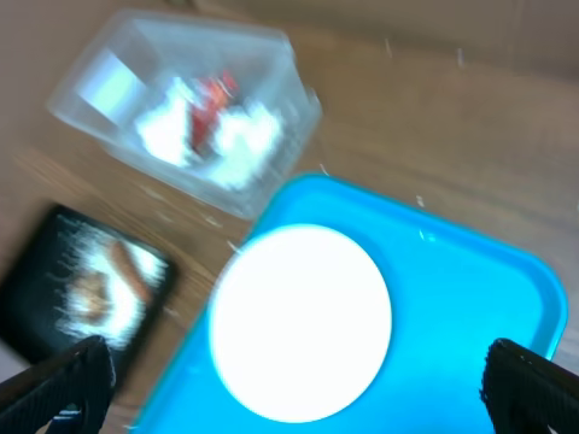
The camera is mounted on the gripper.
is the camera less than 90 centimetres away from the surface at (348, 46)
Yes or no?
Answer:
yes
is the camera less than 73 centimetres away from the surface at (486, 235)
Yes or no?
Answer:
yes
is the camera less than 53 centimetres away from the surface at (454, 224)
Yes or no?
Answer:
yes
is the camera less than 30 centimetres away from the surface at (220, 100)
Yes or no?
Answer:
no
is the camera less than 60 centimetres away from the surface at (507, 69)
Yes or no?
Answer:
yes
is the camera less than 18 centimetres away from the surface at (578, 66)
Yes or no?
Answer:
no
